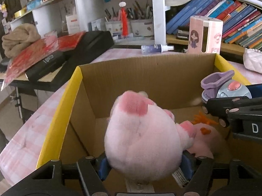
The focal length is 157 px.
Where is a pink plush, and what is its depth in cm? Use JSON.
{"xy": [143, 141], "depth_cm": 10.6}
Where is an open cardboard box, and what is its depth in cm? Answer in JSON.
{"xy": [145, 79], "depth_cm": 25.4}
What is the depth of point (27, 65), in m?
0.507
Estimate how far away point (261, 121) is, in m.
0.074
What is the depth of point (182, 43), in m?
0.532
